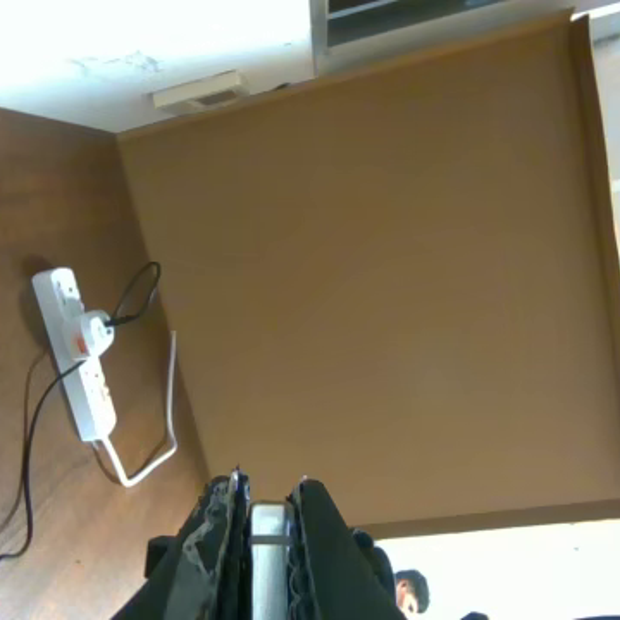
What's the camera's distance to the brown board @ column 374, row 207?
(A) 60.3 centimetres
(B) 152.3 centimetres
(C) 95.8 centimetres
(C) 95.8 centimetres
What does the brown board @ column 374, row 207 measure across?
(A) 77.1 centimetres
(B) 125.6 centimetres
(A) 77.1 centimetres
